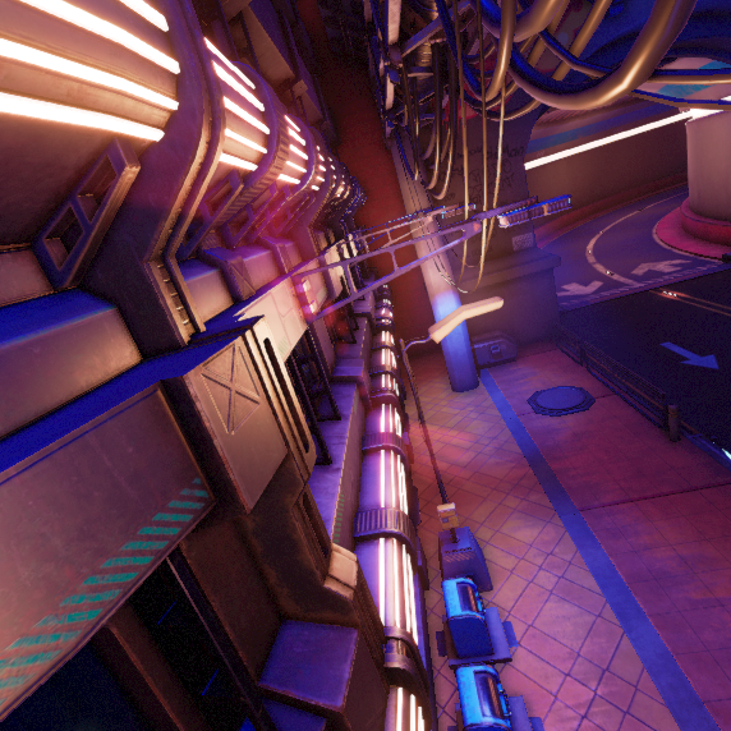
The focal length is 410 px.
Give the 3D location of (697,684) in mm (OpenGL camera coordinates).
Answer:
(5165, -4976, -6562)

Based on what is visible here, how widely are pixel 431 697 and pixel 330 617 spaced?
18.7 feet

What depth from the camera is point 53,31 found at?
1.23 meters

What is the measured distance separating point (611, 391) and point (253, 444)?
15.6m

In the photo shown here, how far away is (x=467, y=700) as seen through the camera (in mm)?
6124

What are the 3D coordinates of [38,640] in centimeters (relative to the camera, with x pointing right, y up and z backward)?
(-103, -87, -126)

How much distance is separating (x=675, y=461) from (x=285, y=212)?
1143 centimetres

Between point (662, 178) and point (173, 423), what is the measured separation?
72.1 metres

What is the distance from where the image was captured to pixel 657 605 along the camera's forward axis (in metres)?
7.79

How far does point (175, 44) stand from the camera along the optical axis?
1798 millimetres

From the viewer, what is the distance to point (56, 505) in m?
1.34

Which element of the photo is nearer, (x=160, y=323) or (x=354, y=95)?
(x=160, y=323)

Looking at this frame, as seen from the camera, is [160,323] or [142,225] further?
[160,323]

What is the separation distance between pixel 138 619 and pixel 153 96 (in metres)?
2.48

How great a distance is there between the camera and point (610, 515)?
9.90m

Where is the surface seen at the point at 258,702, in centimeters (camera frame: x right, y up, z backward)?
(-59, -184, -223)

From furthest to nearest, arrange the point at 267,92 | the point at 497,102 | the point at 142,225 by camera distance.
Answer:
1. the point at 497,102
2. the point at 267,92
3. the point at 142,225

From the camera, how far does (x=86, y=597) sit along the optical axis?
4.55 feet

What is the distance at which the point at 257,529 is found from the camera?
8.84ft

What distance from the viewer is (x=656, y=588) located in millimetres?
8069

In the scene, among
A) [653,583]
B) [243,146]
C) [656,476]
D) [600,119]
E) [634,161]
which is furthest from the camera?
[634,161]

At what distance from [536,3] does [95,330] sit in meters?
3.97

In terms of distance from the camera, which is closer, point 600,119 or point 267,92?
point 267,92
